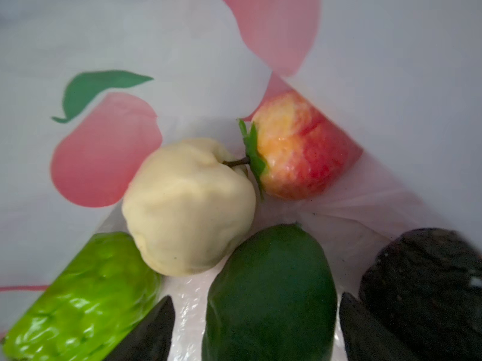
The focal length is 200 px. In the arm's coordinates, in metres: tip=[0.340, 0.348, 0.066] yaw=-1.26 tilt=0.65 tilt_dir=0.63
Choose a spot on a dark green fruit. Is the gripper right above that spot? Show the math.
Dark green fruit: at (272, 300)
Where the gripper would land: (251, 304)
Gap right in the image: about 0.012 m
Gap up in the image: about 0.008 m
Image right, in the arm's axes = (cos(yaw), sin(yaw)) = (cos(-1.26), sin(-1.26)) = (0.306, -0.952)
Image up, in the arm's axes = (-sin(yaw), cos(yaw)) = (0.952, 0.306)
Move = gap right * image right + gap up * image up = 0.012 * (0.306, -0.952) + 0.008 * (0.952, 0.306) = (0.011, -0.009) m
Goal = tip + move = (0.340, 0.348) + (0.011, -0.009) = (0.351, 0.339) m
Length of the move = sqrt(0.011^2 + (-0.009)^2) = 0.014 m
Lined up (within 0.02 m)? 0.014 < 0.02, so yes
